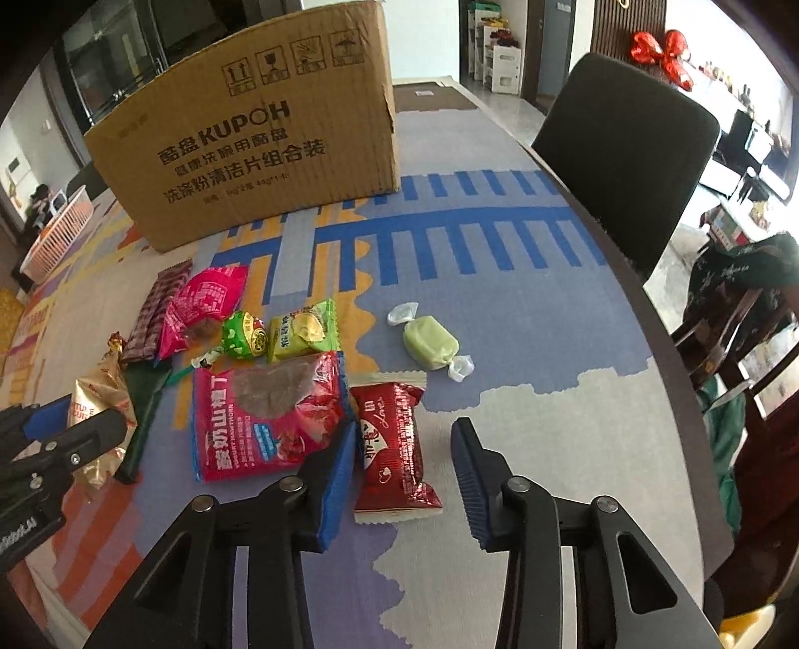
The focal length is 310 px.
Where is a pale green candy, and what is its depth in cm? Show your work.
Location: (425, 339)
Endpoints: (408, 322), (449, 363)
Span in pixels = sqrt((449 - 408)^2 + (363 - 322)^2) = 58 px
Physical span: about 2.8 cm
Depth = focal length * physical span / span in pixels = 310 * 2.8 / 58 = 15.0 cm
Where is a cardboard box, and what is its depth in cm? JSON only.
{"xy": [275, 120], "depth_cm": 14.2}
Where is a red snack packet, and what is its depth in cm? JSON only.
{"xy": [395, 492], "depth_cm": 10.6}
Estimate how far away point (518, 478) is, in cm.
7.8
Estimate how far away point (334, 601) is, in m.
0.095
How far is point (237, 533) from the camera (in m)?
0.061
